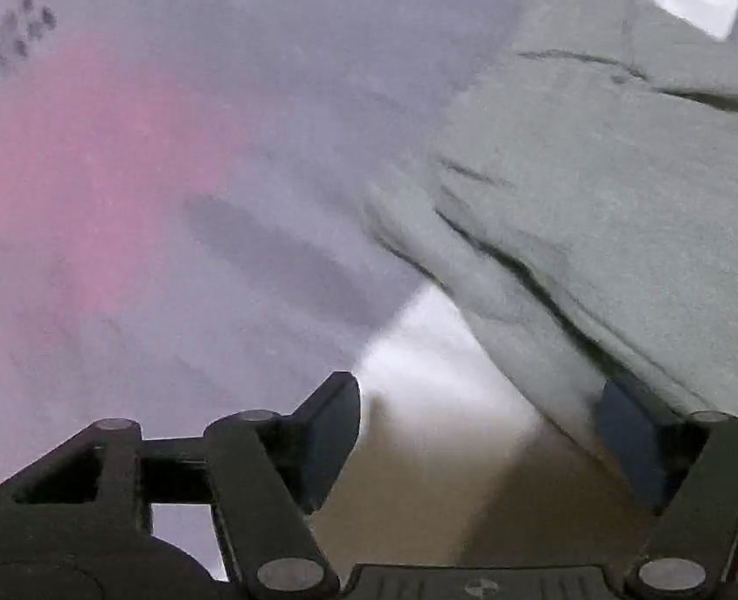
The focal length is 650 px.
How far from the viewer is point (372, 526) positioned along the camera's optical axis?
192 millimetres

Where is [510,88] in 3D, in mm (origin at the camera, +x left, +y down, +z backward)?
(-57, -87, -254)

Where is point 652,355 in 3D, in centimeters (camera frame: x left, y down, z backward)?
(-9.3, 2.0, -20.2)

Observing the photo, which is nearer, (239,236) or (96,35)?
(239,236)

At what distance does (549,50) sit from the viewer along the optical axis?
0.883 ft

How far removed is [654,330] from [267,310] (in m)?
0.131

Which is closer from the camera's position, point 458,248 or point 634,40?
point 458,248

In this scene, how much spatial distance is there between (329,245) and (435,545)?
10.8 centimetres

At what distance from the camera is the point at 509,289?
0.702ft

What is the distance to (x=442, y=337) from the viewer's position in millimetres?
217

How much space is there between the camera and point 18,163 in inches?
9.95

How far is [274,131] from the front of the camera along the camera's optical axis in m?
0.254

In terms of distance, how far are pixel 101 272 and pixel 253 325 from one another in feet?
0.212

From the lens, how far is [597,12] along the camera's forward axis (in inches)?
11.06

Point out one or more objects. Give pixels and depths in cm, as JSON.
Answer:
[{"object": "grey pants", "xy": [727, 204], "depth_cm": 23.1}]

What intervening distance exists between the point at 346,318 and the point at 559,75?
0.456 feet

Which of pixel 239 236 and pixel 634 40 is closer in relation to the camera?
pixel 239 236

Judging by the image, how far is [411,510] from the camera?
0.636 ft
